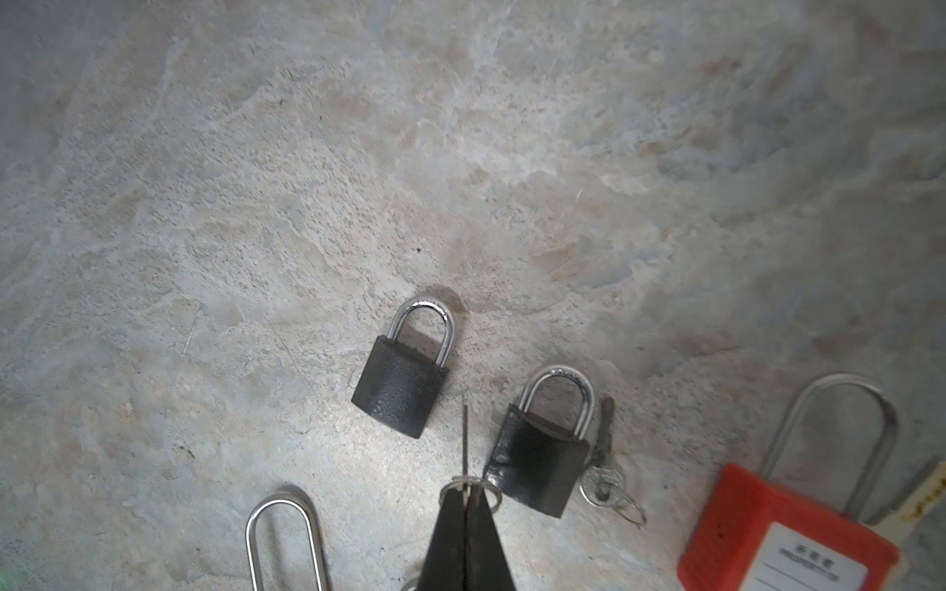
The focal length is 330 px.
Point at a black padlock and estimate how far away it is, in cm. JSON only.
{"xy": [533, 469], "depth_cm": 12.2}
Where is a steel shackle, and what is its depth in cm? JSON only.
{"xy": [829, 380], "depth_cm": 11.6}
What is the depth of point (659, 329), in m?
0.125
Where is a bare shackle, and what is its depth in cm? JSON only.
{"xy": [419, 302], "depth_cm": 13.8}
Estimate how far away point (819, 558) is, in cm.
10.0
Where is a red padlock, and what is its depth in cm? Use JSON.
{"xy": [770, 540], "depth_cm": 10.2}
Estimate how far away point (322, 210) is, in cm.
14.8
